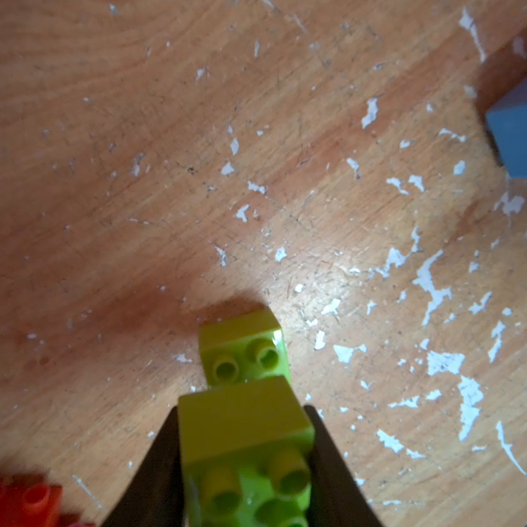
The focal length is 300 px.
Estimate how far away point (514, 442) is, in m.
0.17
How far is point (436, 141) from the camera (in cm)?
12.6
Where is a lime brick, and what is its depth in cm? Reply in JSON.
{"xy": [252, 471], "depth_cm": 6.7}
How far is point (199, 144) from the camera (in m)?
0.11
